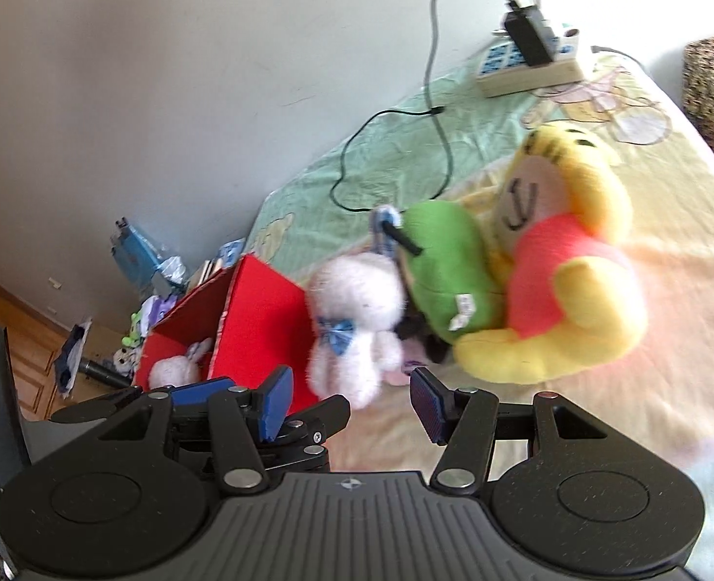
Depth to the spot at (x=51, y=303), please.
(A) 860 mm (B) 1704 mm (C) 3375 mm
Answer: (B)
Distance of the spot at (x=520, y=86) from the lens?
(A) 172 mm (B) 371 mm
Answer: (B)
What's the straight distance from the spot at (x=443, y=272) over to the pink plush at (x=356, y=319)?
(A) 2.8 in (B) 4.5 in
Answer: (A)
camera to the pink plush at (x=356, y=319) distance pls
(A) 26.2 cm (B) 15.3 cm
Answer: (A)
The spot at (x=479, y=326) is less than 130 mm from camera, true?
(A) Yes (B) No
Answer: (B)
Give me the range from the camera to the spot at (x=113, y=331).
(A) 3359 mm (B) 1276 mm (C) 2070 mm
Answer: (B)
